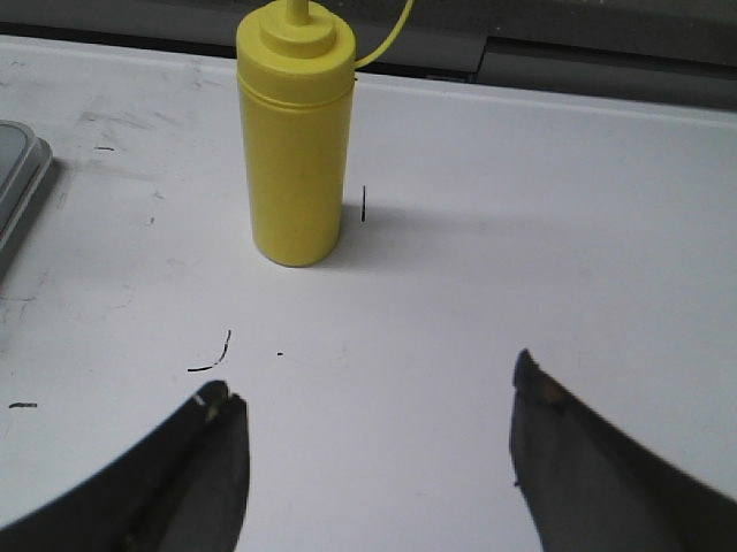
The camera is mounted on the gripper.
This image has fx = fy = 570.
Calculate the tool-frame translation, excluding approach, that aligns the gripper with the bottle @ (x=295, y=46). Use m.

Shift 0.037 m to the left and 0.072 m up.

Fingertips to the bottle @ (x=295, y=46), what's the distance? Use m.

0.207 m in a straight line.

